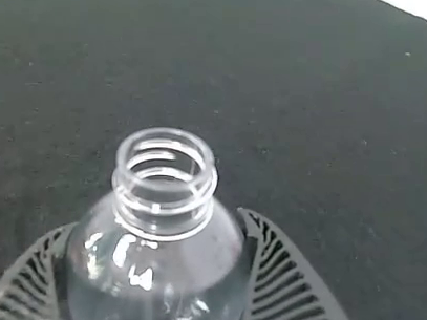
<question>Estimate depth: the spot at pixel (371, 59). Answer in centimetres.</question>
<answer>Around 33cm</answer>
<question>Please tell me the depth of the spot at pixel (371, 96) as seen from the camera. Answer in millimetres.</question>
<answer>Around 300mm</answer>
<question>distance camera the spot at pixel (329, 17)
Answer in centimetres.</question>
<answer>Around 36cm</answer>
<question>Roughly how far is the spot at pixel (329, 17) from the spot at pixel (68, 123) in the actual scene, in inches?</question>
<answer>Around 9in</answer>
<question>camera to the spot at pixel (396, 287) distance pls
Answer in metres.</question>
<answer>Around 0.21m</answer>
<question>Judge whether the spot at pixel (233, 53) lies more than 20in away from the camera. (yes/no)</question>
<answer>No</answer>
